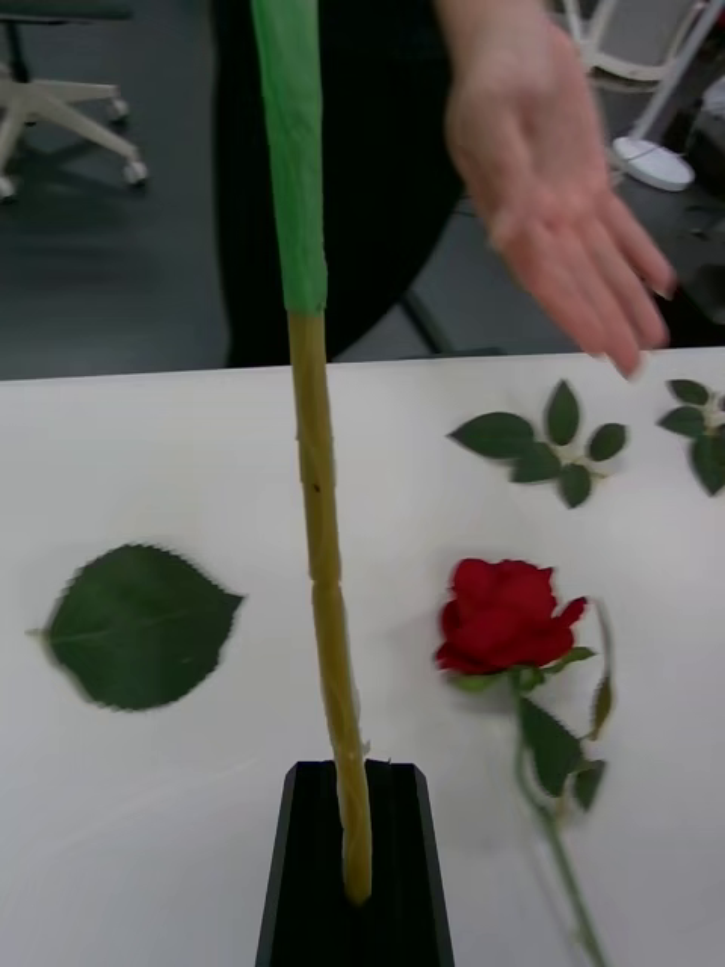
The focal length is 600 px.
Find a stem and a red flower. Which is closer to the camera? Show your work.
Stem: pixel (585, 928), depth ≈ 30.7 cm
Red flower: pixel (490, 620), depth ≈ 34.1 cm
Comparison: 30.7 < 34.1
Closer: stem
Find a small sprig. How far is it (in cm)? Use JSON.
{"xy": [574, 478], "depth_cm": 49.9}
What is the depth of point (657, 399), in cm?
61.1
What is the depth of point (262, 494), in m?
0.42
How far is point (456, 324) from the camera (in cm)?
193.3
